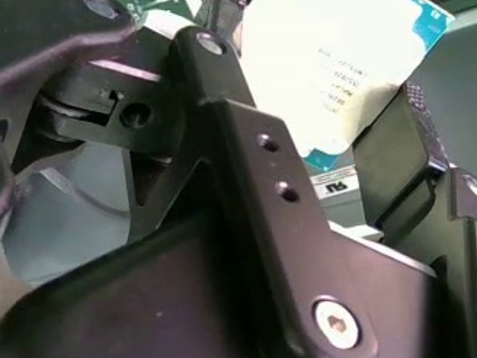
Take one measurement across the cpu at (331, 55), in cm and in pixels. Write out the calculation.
Real size ~ 3.5 cm
Opposite edges: (248, 2), (379, 86)
Apparent size = sqrt((379 - 248)**2 + (86 - 2)**2) = 156 px
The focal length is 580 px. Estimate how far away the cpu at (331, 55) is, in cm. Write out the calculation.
Distance from the camera = focal length * real size / apparent size = 580 * 3.5 / 156 = 13.0 cm
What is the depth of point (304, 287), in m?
0.064
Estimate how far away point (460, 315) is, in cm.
7.8
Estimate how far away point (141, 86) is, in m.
0.102
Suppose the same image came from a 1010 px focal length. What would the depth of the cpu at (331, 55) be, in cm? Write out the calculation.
Distance from the camera = focal length * real size / apparent size = 1010 * 3.5 / 156 = 22.7 cm
